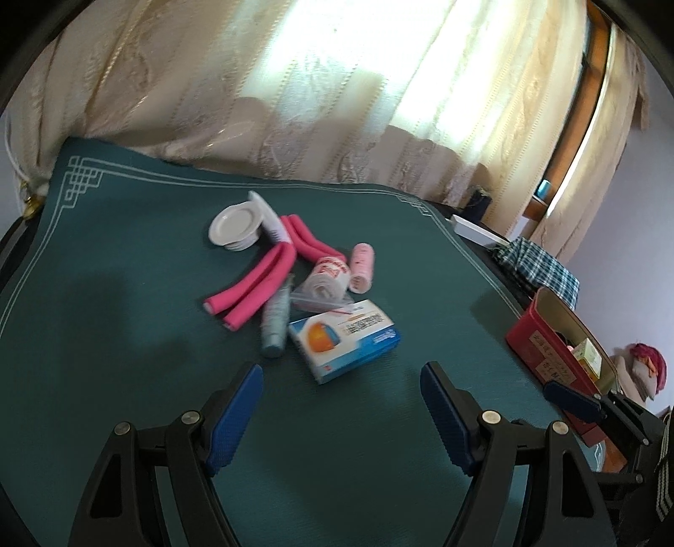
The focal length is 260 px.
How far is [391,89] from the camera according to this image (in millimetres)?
349

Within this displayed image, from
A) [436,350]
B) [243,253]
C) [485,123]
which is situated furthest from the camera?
[485,123]

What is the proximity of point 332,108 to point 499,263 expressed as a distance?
0.438 metres

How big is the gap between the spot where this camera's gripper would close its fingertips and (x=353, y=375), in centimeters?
8.3

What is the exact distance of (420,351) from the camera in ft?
0.807

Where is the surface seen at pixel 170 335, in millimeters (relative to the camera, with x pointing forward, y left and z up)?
(180, 142, -33)

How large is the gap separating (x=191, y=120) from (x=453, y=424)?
459 mm

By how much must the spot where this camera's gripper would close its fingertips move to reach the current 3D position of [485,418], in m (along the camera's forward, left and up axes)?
(-0.062, -0.048, -0.006)

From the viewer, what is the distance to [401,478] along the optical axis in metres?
0.150

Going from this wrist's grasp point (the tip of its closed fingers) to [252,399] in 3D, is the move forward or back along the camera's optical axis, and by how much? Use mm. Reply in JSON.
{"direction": "back", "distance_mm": 32}

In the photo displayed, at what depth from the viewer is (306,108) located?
0.332 meters

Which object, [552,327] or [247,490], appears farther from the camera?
[552,327]

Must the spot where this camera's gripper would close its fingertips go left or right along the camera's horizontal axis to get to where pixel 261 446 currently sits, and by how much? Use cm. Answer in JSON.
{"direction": "left", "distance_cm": 5.3}

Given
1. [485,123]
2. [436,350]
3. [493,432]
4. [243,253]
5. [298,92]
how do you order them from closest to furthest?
[493,432], [436,350], [243,253], [298,92], [485,123]

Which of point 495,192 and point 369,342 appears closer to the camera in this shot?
point 369,342

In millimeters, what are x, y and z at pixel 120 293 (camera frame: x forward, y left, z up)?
(187, 218, 2)

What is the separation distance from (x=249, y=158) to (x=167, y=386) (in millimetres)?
371

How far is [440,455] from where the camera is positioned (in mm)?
169

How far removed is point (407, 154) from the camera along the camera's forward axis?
0.517 metres

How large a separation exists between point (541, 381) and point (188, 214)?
21.07 inches

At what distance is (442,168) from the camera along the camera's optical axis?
58.1 cm

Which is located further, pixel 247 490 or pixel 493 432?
pixel 247 490

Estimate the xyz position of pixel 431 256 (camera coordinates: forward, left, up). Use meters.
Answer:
(0.399, -0.146, 0.064)

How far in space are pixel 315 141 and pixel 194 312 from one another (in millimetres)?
368

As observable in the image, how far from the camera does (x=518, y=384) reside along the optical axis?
0.810 feet

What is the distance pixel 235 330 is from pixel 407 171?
0.543 m

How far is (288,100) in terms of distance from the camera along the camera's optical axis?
318 millimetres
